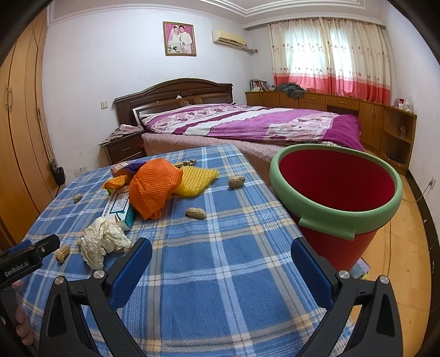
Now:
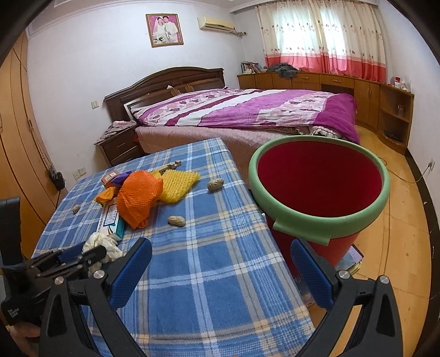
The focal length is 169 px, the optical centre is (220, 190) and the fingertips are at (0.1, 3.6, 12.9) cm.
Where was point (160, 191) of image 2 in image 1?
[179, 182]
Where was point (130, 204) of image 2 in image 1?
[145, 191]
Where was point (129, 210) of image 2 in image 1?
[143, 197]
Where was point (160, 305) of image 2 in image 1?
[178, 304]
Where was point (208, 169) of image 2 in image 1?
[226, 169]
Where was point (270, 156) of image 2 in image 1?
[289, 160]
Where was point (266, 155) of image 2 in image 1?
[285, 158]
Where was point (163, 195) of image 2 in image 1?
[181, 188]
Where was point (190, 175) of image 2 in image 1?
[209, 172]
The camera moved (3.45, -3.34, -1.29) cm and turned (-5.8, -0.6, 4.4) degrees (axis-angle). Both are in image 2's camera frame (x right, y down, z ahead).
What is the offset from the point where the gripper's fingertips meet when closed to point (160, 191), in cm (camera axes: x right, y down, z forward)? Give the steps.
Same point in image 1: (179, 182)
Lens distortion: small
Without the rotation = (179, 182) rotated by (5.8, 0.6, -4.4) degrees = (179, 168)
Disparity in y = 168 − 191 = -23 px
Pixels from centre = 168 − 190 = -22 px
Depth = (focal length × move down − pixels from centre × move ahead) ÷ disparity = (169 × (-3.34) − (-22) × (-1.29)) ÷ (-23) = (-564.46 − 28.38) ÷ (-23) = -592.84 ÷ (-23) = 25.8 cm
Right of the camera ≈ -9.6 cm
Down from the camera ≈ 0.1 cm
Offset = (right, down, depth) − fingertips = (-9.6, 0.1, 25.8) − (0.1, 3.6, 12.9) = (-9.7, -3.5, 12.9) cm
Between the fingers? no
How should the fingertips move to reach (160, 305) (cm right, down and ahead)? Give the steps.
Same point in image 1: (178, 304)
Lens distortion: too large to triangulate
Depth by eye ≈ 13.8 cm
Right of the camera ≈ -6.3 cm
Down from the camera ≈ 11.9 cm
Offset = (right, down, depth) − fingertips = (-6.3, 11.9, 13.8) − (0.1, 3.6, 12.9) = (-6.4, 8.3, 0.9) cm
Between the fingers? no
